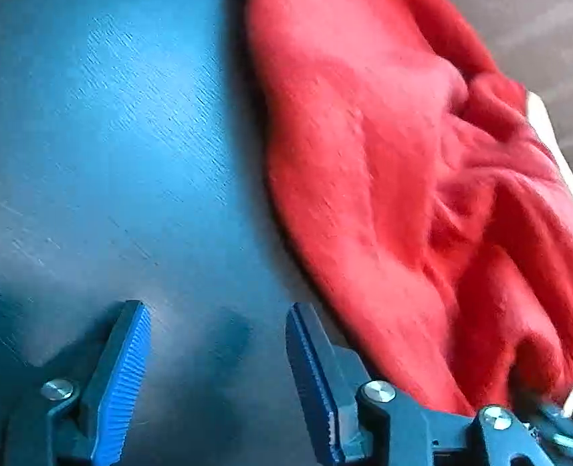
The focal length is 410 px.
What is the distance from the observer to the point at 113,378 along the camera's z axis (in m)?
0.106

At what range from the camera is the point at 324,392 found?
8.1 centimetres

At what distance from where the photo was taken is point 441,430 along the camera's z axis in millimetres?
72

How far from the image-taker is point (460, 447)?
6.8 cm

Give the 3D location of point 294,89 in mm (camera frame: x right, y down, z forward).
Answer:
(4, -56, 157)

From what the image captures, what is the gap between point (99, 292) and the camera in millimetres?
114

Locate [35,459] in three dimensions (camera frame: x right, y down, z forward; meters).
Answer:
(-0.056, 0.056, 0.074)

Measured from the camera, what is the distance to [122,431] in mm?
106

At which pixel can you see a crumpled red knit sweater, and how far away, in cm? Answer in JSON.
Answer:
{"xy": [392, 137], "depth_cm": 17.1}

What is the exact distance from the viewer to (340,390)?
0.080m

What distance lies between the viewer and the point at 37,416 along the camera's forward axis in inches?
3.44
